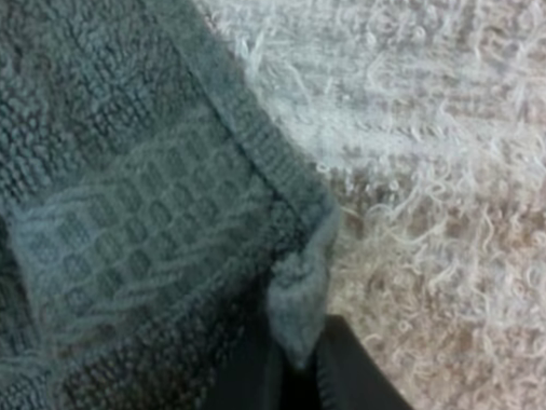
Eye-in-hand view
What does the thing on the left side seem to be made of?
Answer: It seems to be made of looped terry fabric, like a towel.
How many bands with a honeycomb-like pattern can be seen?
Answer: There is one band with a honeycomb-like pattern.
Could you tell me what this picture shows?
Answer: It is a close-up of a dark grey-green textured cloth with a woven patterned band and a hemmed edge, next to a pale, fuzzy looped fabric in white and tan, with something dark at the bottom edge.
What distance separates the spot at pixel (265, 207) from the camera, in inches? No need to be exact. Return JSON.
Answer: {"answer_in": 5}
